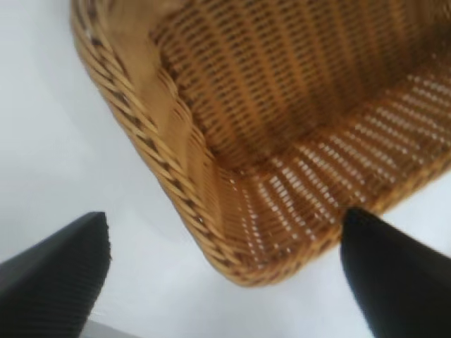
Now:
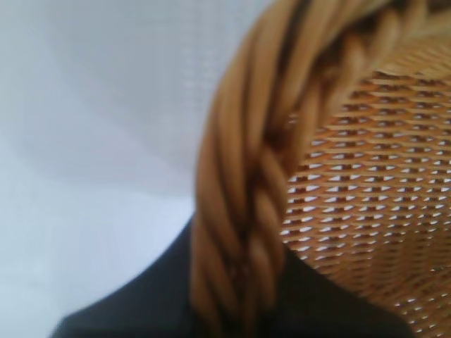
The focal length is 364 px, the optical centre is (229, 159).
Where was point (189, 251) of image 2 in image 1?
on the gripper
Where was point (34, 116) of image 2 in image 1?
out of view
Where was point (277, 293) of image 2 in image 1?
on the gripper
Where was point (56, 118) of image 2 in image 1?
out of view
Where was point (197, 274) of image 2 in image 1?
on the gripper
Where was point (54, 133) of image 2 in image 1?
out of view
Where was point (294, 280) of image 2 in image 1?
on the gripper
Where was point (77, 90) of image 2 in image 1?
out of view
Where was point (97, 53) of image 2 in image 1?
out of view
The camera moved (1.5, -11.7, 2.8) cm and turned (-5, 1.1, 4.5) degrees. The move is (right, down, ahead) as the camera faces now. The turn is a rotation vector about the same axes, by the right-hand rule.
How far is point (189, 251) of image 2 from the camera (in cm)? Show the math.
In image 1: it moves with the camera, so can't triangulate
Depth by eye ≈ 9.0 cm
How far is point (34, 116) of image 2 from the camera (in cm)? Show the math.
In image 1: out of view, so can't triangulate
Depth by eye ≈ 18.3 cm
